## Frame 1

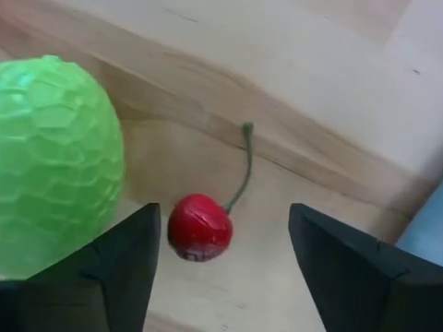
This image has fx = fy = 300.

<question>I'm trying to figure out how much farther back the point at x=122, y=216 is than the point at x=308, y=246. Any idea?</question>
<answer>about 24 millimetres</answer>
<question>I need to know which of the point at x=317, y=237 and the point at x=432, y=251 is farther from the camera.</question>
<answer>the point at x=432, y=251</answer>
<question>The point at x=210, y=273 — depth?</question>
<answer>about 126 millimetres</answer>
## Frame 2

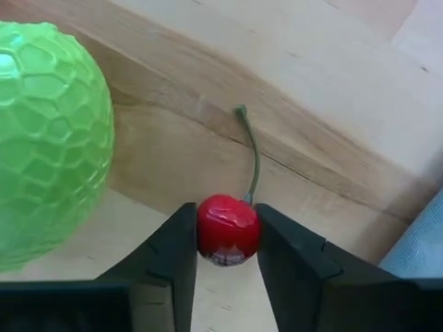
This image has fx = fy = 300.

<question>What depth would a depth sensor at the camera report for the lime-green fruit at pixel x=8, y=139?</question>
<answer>about 61 millimetres</answer>
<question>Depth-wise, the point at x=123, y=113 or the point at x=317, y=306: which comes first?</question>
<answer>the point at x=317, y=306</answer>
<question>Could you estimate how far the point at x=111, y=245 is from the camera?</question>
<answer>about 114 millimetres</answer>
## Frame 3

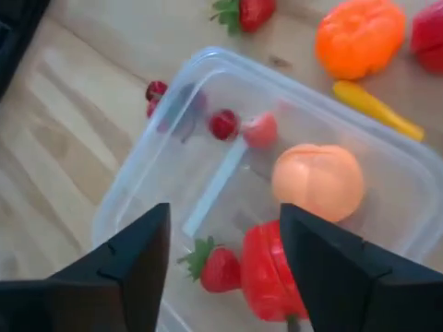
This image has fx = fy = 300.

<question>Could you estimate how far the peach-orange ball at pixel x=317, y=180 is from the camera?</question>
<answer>about 174 millimetres</answer>
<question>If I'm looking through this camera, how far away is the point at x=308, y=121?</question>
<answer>about 231 millimetres</answer>
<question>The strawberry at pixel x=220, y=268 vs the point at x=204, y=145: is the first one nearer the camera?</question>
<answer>yes</answer>
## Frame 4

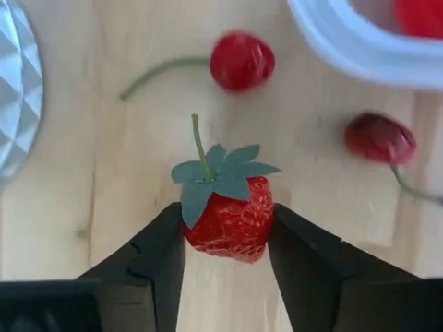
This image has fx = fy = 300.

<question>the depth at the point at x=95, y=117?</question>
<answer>about 131 millimetres</answer>
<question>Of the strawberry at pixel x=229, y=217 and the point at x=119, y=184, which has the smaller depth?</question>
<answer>the strawberry at pixel x=229, y=217</answer>
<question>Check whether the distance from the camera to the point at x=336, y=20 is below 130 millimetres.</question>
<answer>yes</answer>
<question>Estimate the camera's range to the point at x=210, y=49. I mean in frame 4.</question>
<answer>about 125 millimetres</answer>
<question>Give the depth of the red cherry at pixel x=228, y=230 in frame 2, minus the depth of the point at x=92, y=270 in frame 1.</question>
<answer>36 millimetres</answer>
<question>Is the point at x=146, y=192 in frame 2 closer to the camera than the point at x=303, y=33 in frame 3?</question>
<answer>yes</answer>
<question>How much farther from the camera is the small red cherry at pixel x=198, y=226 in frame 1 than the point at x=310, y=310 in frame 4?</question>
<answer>22 millimetres</answer>
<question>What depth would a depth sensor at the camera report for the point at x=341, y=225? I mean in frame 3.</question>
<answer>about 210 millimetres</answer>
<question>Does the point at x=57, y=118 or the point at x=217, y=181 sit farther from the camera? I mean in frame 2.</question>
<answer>the point at x=217, y=181</answer>
